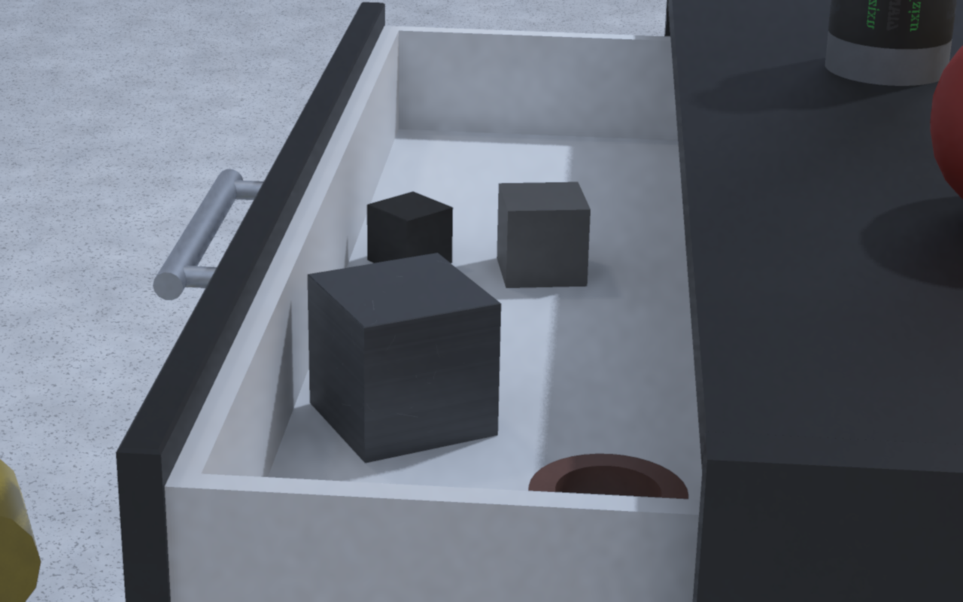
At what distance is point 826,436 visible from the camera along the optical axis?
0.465 meters

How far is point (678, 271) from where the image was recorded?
776mm

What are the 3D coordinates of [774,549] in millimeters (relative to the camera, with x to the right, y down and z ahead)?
(72, 61, 460)

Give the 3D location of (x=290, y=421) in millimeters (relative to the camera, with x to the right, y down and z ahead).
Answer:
(-66, 41, 642)

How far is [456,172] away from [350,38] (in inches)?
3.15

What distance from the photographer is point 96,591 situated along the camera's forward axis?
1.186 meters

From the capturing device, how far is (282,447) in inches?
24.60

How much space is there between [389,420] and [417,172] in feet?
0.945

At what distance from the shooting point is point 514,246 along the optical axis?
29.47 inches

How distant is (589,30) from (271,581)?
6.665 feet

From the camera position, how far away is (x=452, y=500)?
0.490m

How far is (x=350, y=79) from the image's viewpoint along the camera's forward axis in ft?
2.685

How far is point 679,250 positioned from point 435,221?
0.108m

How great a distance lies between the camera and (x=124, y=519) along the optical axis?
496mm

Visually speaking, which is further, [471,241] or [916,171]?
[471,241]

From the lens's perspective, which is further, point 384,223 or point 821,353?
point 384,223

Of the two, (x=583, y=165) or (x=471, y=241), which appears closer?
(x=471, y=241)
